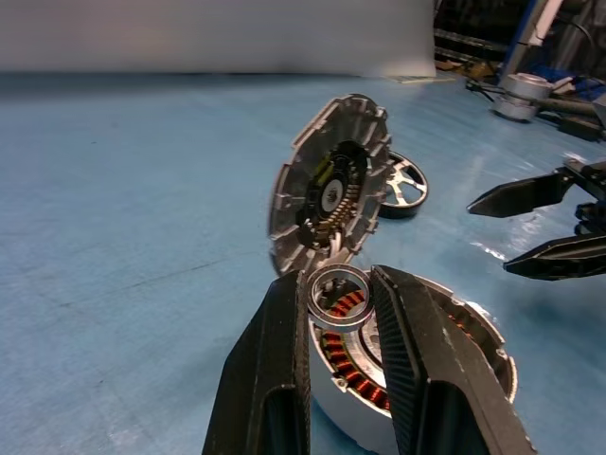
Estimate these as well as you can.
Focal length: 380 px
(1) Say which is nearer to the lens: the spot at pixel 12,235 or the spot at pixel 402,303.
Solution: The spot at pixel 402,303
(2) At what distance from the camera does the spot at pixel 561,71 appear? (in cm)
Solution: 106.2cm
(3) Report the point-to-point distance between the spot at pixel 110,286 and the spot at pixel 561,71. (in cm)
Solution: 130.2cm
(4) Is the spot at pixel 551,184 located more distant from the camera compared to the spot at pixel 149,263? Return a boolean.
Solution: True
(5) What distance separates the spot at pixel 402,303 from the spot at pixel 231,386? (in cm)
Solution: 3.9cm
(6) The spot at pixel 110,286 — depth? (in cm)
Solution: 20.4cm
